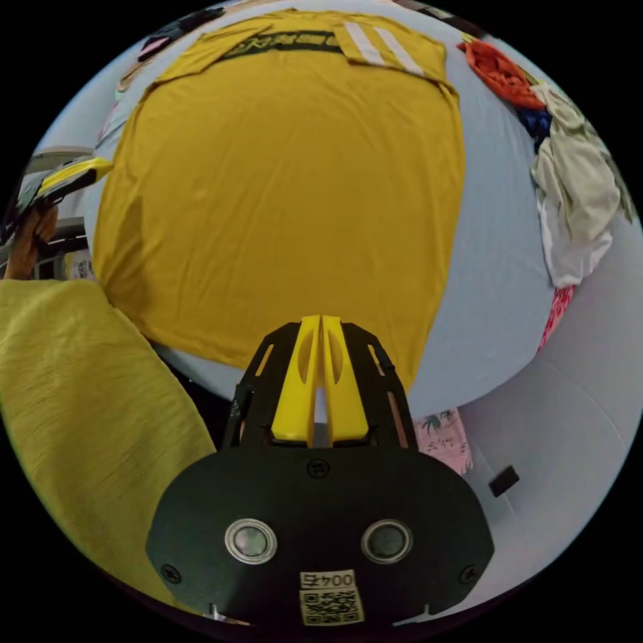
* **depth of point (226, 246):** 9.2in.
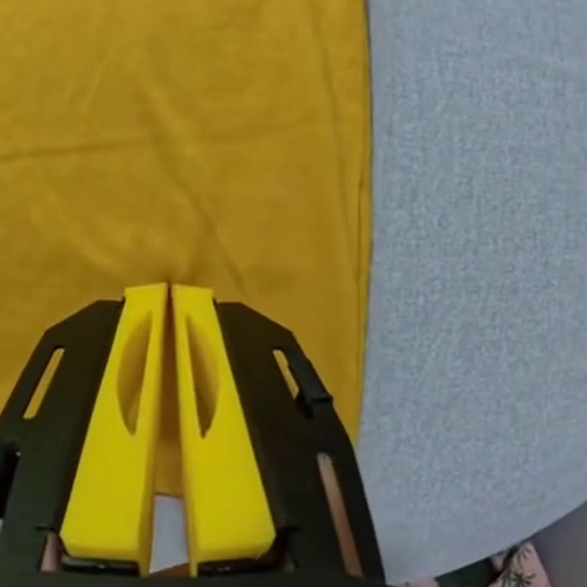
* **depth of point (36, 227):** 7.9in.
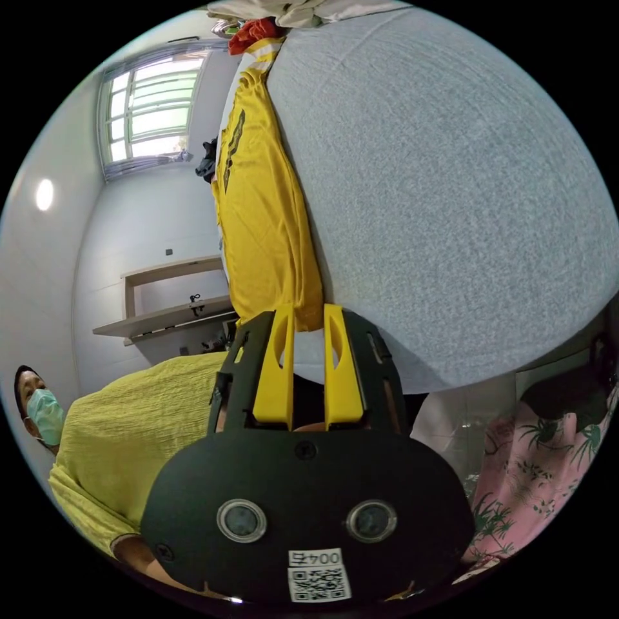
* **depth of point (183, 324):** 101.7in.
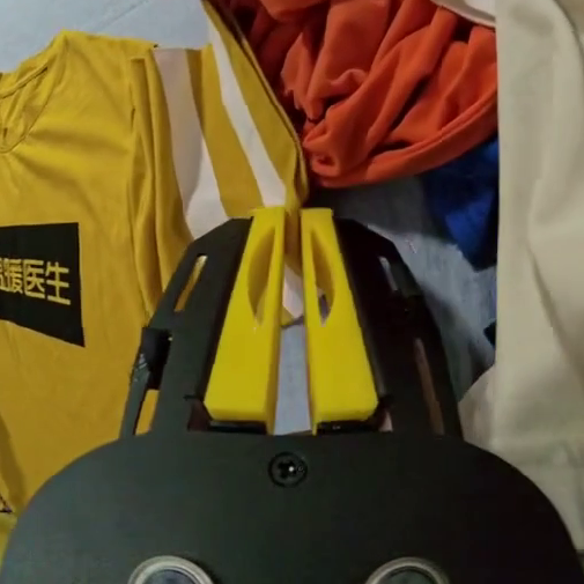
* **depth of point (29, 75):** 11.8in.
